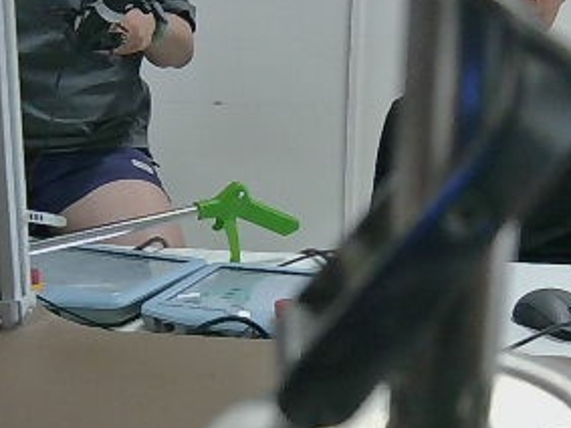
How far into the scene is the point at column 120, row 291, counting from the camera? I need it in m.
The point at column 120, row 291 sits about 1.075 m away.
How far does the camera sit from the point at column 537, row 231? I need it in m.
1.551 m, roughly.
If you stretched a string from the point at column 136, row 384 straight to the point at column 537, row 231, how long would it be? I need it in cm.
Estimated: 108.6 cm.
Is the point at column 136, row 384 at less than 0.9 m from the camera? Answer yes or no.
Yes
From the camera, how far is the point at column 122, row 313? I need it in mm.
1021 mm or so.
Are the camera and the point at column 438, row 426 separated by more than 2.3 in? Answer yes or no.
Yes
